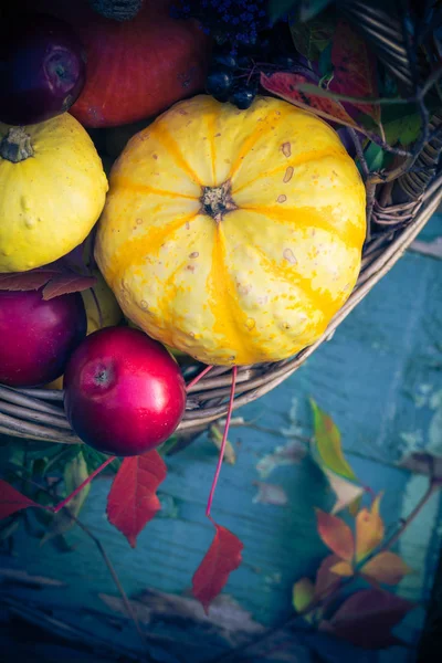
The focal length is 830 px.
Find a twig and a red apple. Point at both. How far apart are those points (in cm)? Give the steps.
Twig: pixel (104, 557), depth ≈ 64.9 cm
Red apple: pixel (123, 392), depth ≈ 43.2 cm
Offset across the image ≈ 14.9 cm
Depth offset = 64.9 - 43.2 = 21.7 cm
Straight-line distance = sqrt(offset across the image^2 + depth offset^2) = sqrt(14.9^2 + 21.7^2) = 26.3 cm
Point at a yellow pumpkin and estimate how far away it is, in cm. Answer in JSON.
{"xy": [232, 229], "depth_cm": 41.7}
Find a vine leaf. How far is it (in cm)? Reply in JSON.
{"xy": [333, 460], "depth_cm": 59.0}
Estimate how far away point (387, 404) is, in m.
0.647
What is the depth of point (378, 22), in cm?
37.1
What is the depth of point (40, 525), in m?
0.603
